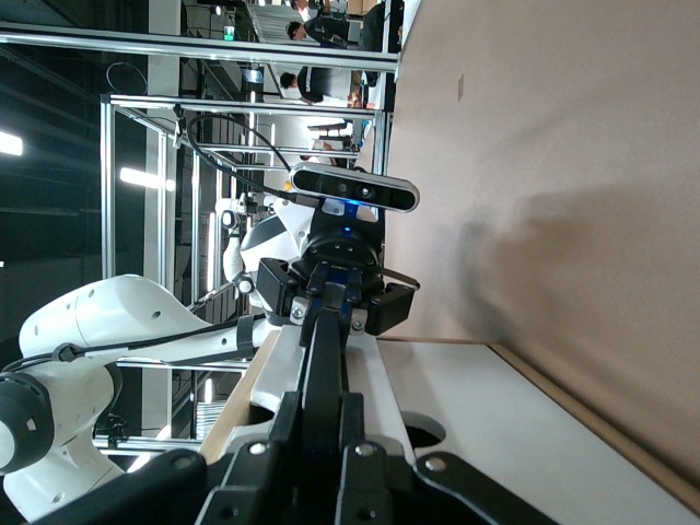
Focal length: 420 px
Q: Could you estimate how far the spot at pixel (219, 468) is from the camera in millimetres?
A: 116mm
Q: Is the spot at pixel (486, 376) in excess of 600mm from the lens? Yes or no?
A: no
Q: Tell me the distance from the viewpoint to the bar @ (323, 372). (in millimetres)
A: 169mm
Q: please estimate depth for the spot at pixel (551, 459)
(in millimetres)
A: 199mm
